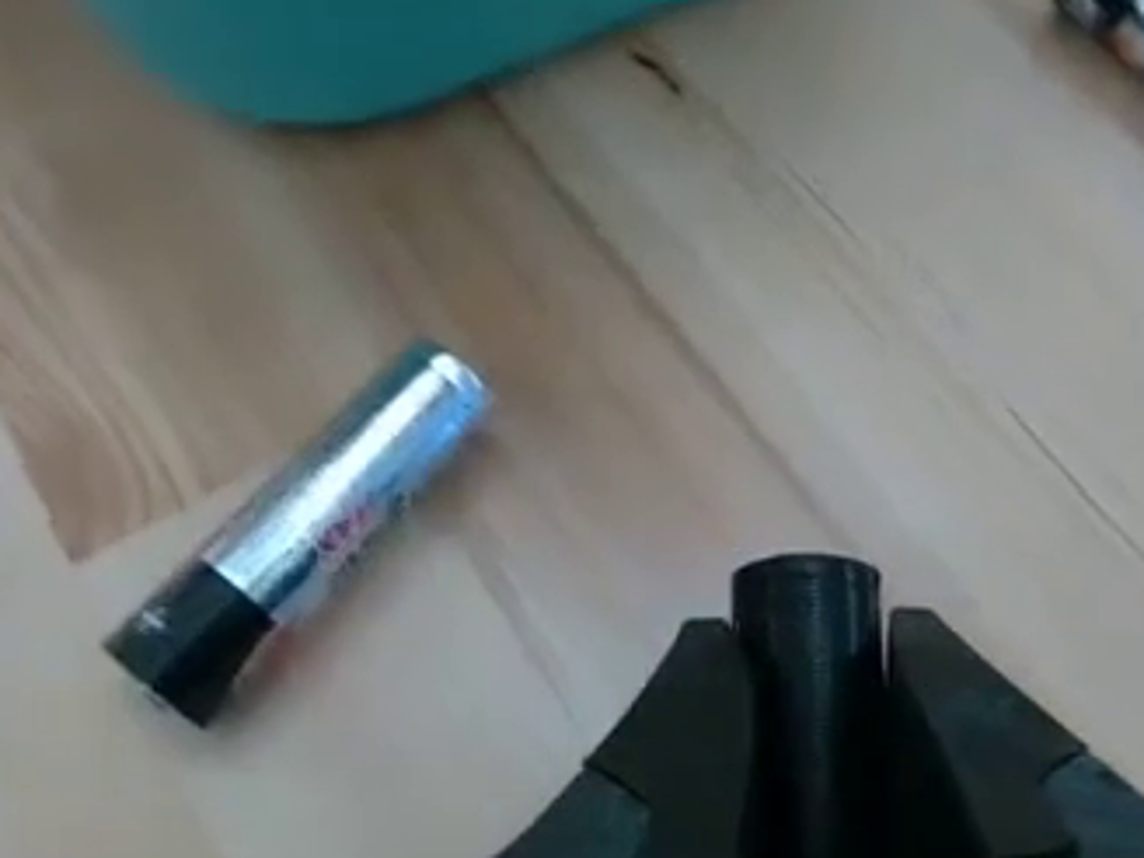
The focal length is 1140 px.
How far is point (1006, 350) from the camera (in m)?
0.152
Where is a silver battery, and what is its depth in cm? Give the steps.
Position in the image: (301, 531)
Opposite edges: (150, 688), (458, 356)
Apparent size = sqrt((458 - 150)^2 + (688 - 356)^2) = 453 px
Actual size ≈ 5.1 cm
Depth = focal length * actual size / apparent size = 1140 * 5.1 / 453 = 12.8 cm
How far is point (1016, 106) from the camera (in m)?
0.170
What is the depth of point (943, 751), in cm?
7.6
